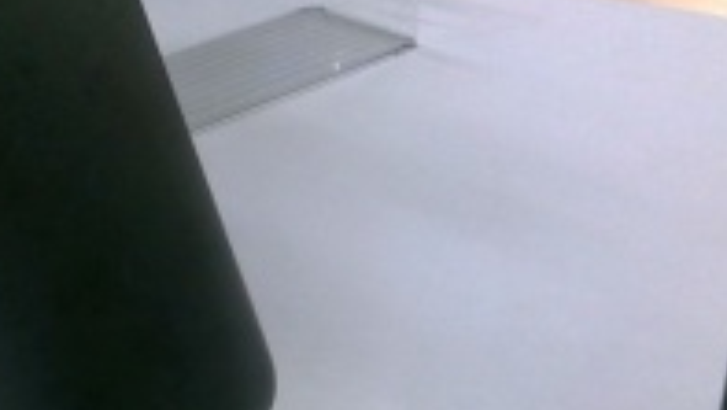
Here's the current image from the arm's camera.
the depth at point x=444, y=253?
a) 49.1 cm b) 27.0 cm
b
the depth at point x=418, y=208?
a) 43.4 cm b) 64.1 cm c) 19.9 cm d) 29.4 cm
d
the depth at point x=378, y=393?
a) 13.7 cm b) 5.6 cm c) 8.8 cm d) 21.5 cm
d
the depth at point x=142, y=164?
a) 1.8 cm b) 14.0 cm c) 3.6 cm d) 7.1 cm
b
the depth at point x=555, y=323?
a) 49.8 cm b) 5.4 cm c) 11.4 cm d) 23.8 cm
d
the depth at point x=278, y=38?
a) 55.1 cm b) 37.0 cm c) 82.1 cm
b
